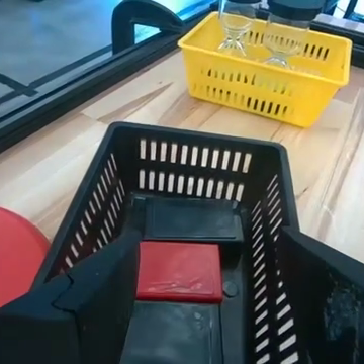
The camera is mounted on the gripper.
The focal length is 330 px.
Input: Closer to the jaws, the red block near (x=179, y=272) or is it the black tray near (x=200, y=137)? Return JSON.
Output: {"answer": "red block"}
